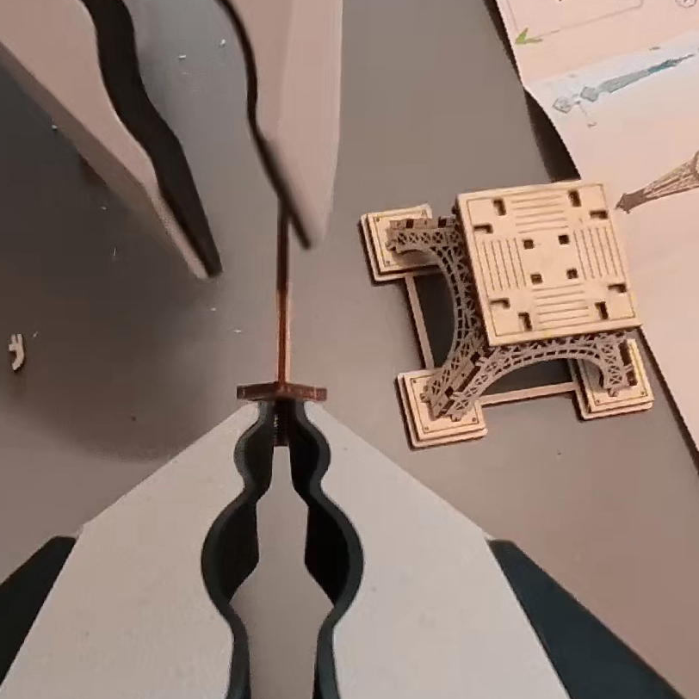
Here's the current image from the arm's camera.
What distance is the spot at pixel 268,291 from the camera at?
Its depth is about 24.0 cm.
So how far away from us is the spot at pixel 267,15 in this picture?
The camera is 12.3 cm from the spot at pixel 267,15.
Determine whether the spot at pixel 251,611 or the spot at pixel 294,93 is closer to the camera.
Should be the spot at pixel 294,93.
Checking: how far is the spot at pixel 668,188 from my camera right now?
I'd say 26.2 cm.
